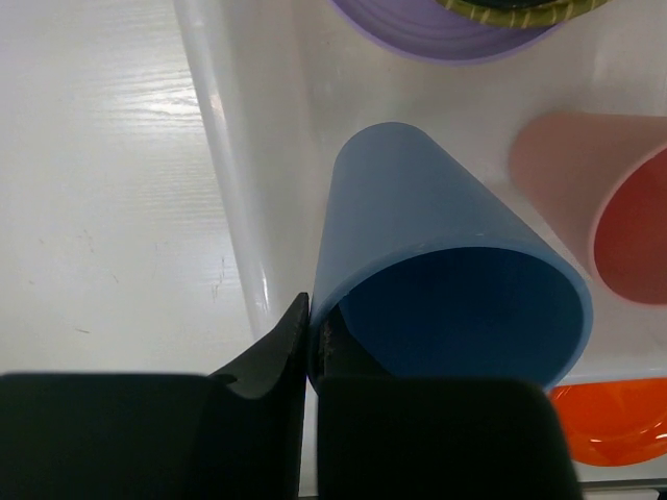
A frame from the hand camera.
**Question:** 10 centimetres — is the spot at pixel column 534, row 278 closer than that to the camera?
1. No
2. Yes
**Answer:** 1

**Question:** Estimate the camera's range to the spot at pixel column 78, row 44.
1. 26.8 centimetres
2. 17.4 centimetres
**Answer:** 1

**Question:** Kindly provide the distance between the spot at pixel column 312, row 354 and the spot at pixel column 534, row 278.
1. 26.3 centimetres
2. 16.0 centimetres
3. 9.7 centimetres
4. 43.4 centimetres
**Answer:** 3

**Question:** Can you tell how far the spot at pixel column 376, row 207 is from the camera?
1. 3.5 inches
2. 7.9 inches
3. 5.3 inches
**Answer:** 3

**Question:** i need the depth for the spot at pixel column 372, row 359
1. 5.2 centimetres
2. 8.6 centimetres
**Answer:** 2

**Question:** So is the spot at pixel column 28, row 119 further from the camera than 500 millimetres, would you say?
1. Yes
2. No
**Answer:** 2

